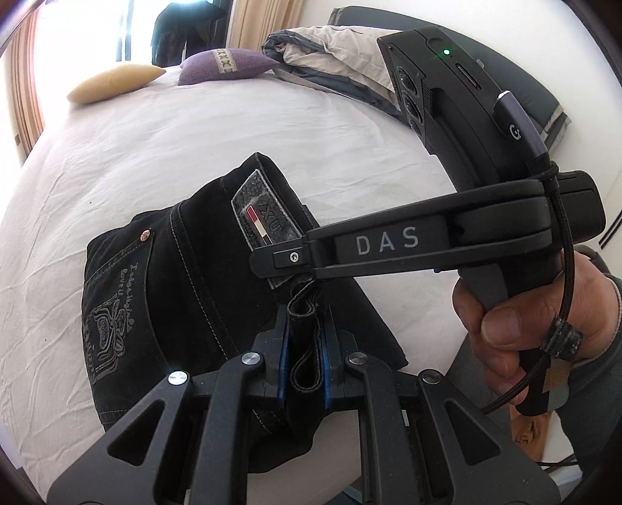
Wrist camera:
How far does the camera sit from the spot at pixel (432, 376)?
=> 0.062 m
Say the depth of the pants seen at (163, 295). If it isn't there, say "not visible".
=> 0.156 m
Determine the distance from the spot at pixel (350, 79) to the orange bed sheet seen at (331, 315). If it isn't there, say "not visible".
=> not visible
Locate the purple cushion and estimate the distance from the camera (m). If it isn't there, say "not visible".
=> (226, 64), 0.768 m
